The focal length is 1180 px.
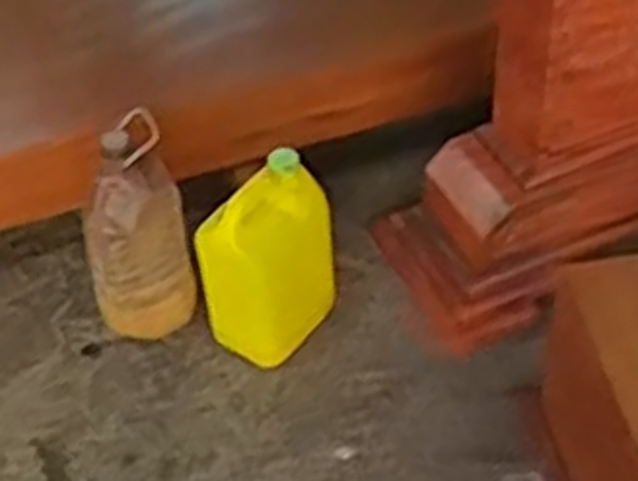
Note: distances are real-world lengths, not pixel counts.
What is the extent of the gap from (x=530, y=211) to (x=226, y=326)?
19.00 inches

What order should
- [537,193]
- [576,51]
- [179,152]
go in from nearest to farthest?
[576,51] → [537,193] → [179,152]

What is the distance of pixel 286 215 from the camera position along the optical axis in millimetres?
1656

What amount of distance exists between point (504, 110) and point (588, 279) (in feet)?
1.28

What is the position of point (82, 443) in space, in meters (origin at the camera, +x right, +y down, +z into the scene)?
(-0.342, 0.293, 1.700)

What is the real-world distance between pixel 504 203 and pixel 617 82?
0.24 metres

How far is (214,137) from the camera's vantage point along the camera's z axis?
1.98m

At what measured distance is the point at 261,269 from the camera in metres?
1.63

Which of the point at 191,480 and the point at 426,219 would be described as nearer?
the point at 191,480

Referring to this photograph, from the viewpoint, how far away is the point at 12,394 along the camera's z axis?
1778 millimetres

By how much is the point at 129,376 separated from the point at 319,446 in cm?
31.6

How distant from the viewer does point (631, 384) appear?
136.0cm

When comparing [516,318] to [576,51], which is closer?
[576,51]

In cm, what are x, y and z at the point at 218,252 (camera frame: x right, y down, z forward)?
(-13.9, 1.6, 163.7)

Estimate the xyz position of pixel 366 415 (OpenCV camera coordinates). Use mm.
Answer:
(70, 259, 1746)

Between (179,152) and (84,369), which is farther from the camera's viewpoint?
(179,152)

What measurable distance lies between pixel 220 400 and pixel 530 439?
0.46 meters

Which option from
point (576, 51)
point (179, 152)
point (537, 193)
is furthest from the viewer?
point (179, 152)

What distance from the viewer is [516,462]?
168.1 centimetres

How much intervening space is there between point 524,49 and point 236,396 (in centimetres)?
65.3

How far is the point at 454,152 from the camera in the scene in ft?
6.06

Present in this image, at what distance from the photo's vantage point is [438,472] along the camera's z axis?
168.4 centimetres

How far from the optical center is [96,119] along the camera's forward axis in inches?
79.50
